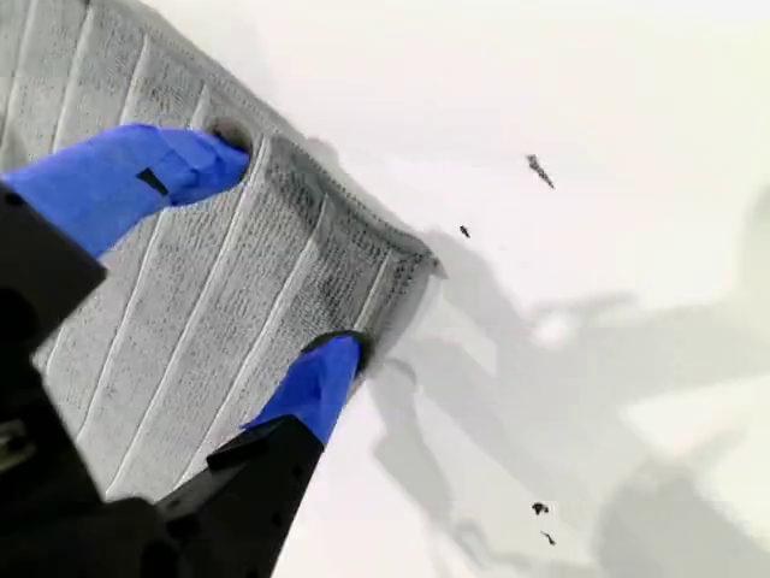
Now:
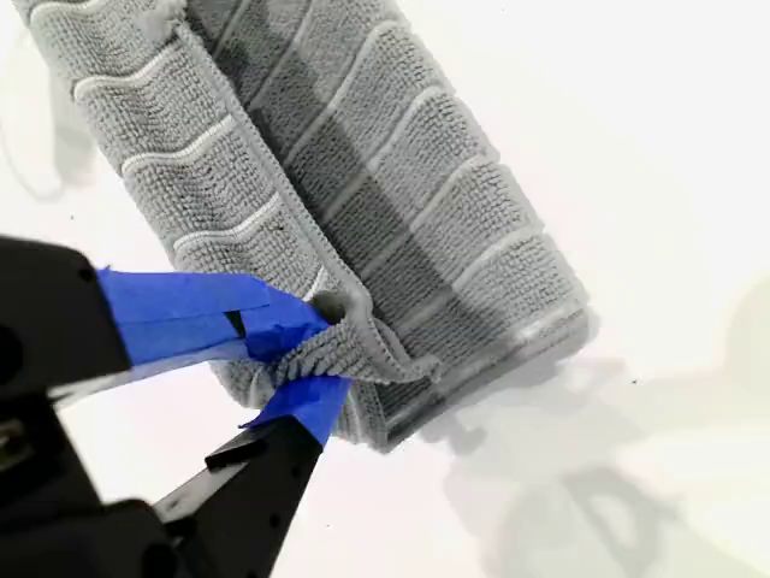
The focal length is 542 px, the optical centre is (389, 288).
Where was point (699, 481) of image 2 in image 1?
out of view
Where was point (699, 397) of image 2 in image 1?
out of view
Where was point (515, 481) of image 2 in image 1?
out of view
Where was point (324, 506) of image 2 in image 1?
out of view
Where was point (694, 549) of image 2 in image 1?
out of view
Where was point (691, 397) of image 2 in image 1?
out of view
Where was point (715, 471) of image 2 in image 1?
out of view
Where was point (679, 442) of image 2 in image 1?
out of view
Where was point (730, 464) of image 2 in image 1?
out of view
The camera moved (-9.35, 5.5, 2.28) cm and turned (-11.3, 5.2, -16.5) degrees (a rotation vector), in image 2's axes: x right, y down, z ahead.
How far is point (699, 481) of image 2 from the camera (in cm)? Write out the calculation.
Same point in image 1: out of view, so can't triangulate
Depth: about 16.7 cm
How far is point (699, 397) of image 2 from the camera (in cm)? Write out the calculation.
Same point in image 1: out of view, so can't triangulate
Depth: about 16.2 cm
